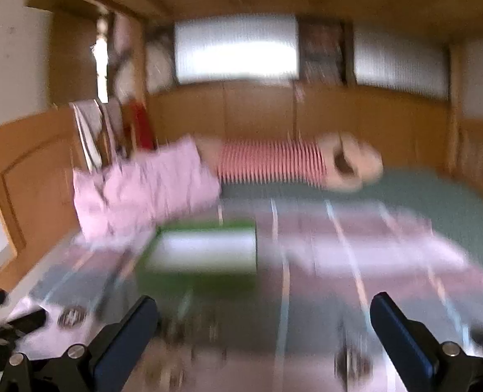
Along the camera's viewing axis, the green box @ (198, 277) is 503 mm out.
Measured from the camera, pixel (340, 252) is 632 mm away.
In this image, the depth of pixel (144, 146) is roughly 1351 mm.
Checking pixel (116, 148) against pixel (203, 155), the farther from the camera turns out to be pixel (203, 155).
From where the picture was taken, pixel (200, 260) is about 638 mm away.
